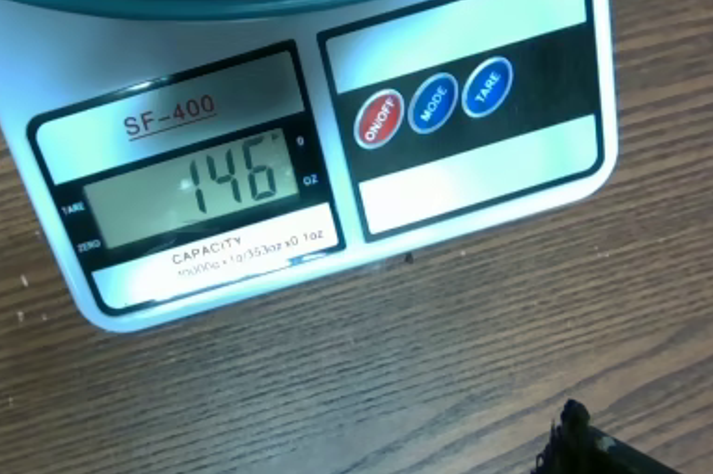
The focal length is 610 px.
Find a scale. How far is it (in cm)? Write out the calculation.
Location: (252, 153)
Endpoints: (17, 162), (613, 84)
Size in pixels = √((613 - 17)² + (162 - 84)²) = 601 px
Real size ≈ 15.4 cm
Distance from the camera = focal length · real size / size in pixels = 610 · 15.4 / 601 = 15.6 cm
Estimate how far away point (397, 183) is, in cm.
16.0
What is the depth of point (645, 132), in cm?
17.8
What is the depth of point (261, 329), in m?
0.184
